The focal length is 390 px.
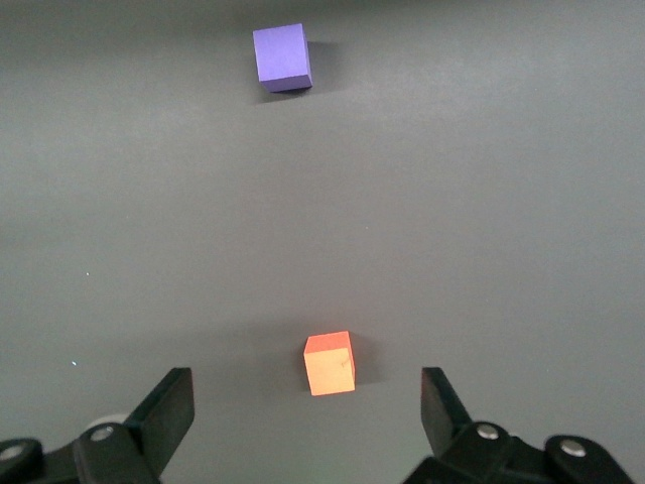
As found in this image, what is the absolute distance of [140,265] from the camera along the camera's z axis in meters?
0.586

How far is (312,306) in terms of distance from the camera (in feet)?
1.896

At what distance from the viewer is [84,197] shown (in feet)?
1.886

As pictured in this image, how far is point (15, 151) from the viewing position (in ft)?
1.872

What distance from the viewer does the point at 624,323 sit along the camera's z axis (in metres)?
0.551

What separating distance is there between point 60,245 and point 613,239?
803mm

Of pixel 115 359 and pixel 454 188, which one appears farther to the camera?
pixel 115 359

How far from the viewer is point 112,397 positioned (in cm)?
62.5

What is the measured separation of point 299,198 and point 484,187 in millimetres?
256

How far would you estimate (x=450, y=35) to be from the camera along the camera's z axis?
507 millimetres

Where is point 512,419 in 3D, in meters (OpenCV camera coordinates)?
(0.284, 0.267, 0.586)

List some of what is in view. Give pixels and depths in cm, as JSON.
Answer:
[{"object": "purple block", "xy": [280, 56], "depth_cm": 47.1}, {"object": "orange block", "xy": [330, 363], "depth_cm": 52.8}]

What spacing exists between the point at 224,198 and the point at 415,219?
274 mm

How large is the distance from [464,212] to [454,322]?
0.160 m

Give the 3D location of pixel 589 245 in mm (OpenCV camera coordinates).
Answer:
(367, 3, 537)

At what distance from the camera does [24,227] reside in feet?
1.931

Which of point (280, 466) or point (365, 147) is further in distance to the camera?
point (280, 466)

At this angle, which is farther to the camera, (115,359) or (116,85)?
(115,359)
